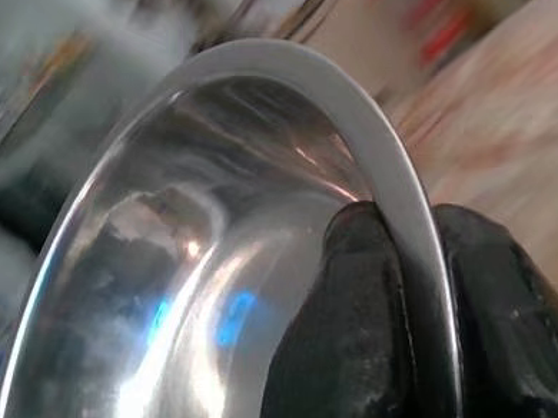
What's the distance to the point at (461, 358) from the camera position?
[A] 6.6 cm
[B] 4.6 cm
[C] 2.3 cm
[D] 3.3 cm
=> A
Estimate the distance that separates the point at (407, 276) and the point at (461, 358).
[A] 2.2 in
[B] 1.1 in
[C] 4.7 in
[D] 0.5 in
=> D
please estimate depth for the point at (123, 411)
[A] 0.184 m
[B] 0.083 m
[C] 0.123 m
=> A
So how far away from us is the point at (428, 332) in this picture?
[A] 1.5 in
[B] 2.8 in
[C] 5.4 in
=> B
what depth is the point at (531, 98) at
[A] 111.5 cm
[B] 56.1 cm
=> B
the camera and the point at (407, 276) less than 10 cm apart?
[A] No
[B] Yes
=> B
